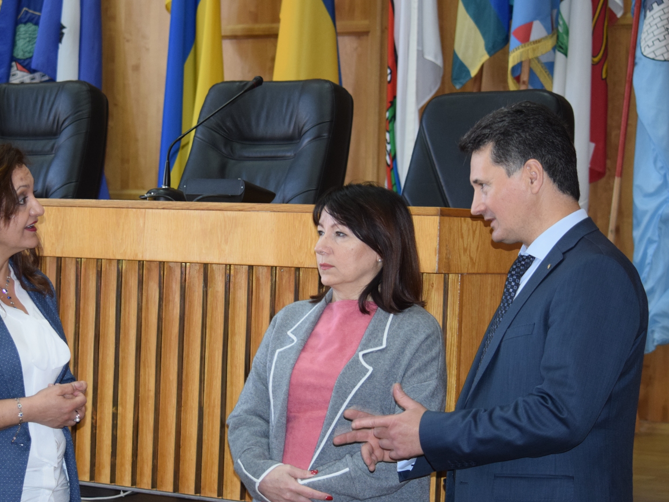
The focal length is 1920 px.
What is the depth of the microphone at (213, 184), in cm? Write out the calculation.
Opposite edges: (140, 196), (274, 196)
Real size parallel to the image plane ≈ 36.2 cm
Size in the image = 274 - 140 = 134 px
Depth = focal length * real size / size in the image = 1920 * 36.2 / 134 = 518.7 cm
